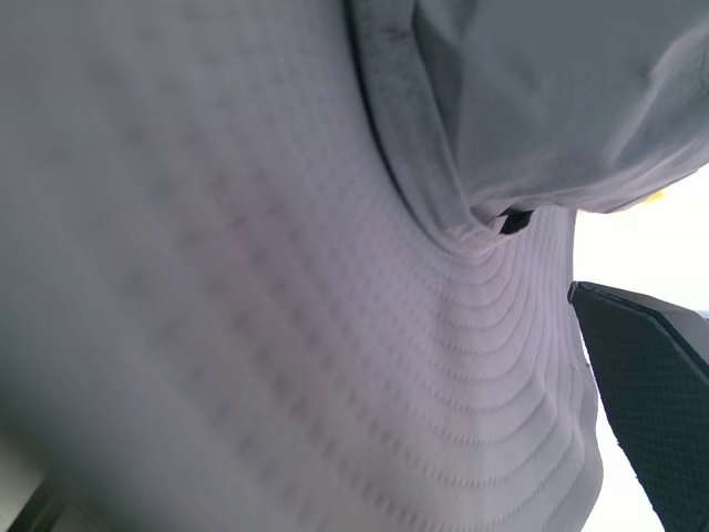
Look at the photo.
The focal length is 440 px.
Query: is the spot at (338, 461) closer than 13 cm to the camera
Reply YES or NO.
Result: YES
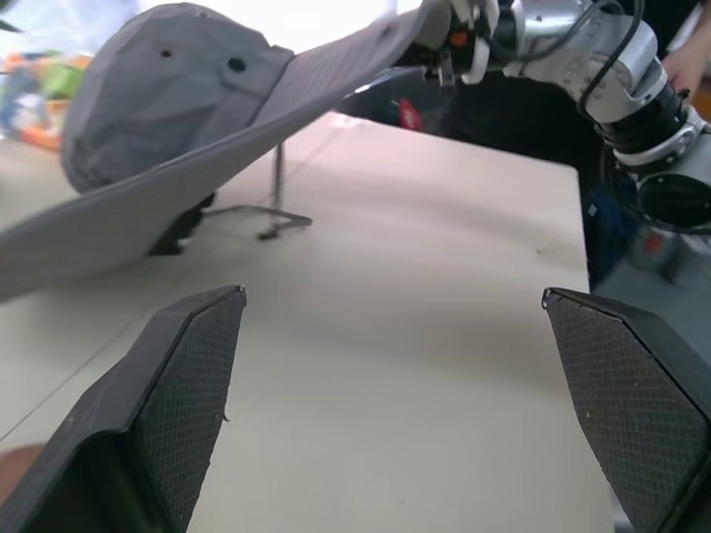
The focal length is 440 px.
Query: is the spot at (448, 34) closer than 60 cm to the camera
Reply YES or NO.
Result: YES
